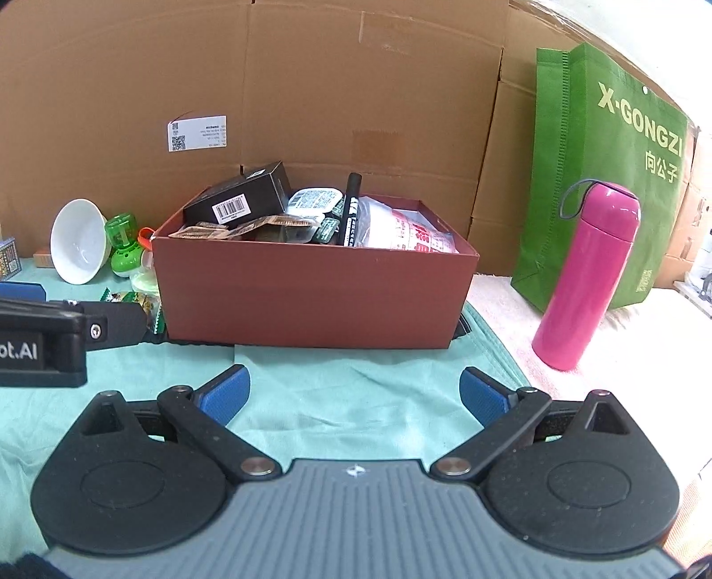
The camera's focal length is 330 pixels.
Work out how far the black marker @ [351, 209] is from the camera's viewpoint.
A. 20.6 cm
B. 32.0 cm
B.
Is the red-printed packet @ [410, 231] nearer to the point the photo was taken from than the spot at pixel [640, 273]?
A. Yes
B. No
A.
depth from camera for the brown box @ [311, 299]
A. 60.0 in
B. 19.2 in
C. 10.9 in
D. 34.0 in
C.
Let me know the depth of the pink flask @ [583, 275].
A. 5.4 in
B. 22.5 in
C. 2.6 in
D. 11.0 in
D.
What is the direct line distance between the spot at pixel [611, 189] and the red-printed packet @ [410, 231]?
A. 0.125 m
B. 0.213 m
B.
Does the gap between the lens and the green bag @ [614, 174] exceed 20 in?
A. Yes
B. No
B.
